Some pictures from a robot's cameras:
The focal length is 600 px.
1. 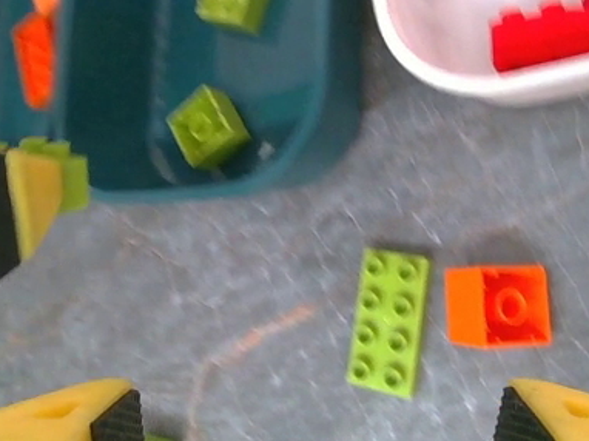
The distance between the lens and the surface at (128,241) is thirty-eight centimetres.
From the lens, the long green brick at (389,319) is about twenty-eight centimetres away.
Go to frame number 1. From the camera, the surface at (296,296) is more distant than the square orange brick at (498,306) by seven centimetres.
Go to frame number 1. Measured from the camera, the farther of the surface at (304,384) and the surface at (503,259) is the surface at (304,384).
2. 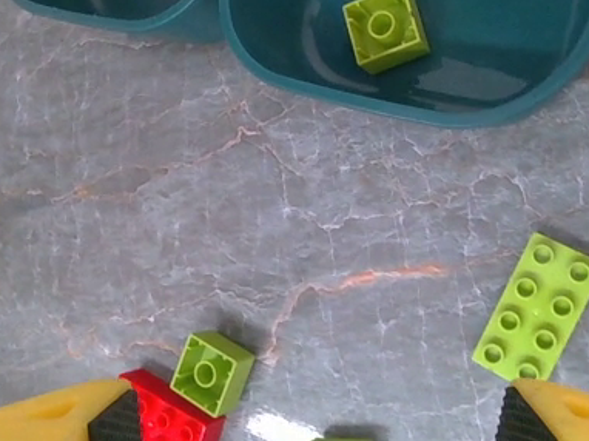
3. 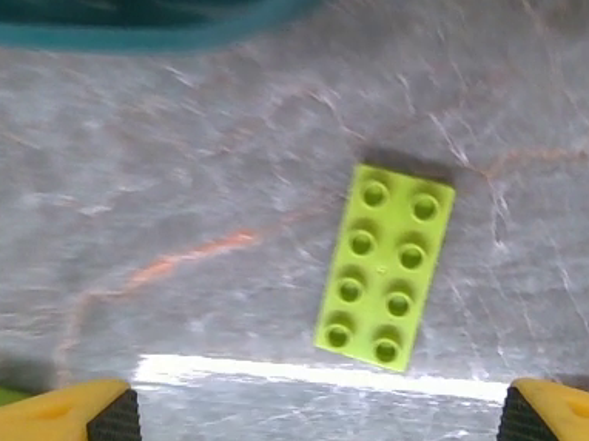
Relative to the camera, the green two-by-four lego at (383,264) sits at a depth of nineteen centimetres.
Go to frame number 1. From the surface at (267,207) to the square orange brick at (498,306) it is fourteen centimetres.
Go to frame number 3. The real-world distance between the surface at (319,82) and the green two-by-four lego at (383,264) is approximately six centimetres.
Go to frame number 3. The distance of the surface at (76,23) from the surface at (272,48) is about seven centimetres.
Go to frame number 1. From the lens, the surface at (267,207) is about thirty-three centimetres away.
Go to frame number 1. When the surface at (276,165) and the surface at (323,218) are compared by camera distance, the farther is the surface at (323,218).
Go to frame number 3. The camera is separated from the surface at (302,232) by twenty-one centimetres.
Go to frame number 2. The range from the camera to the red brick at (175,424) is thirty-three centimetres.
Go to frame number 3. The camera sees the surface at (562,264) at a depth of nineteen centimetres.
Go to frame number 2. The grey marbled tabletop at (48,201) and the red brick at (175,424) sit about seventeen centimetres from each other.
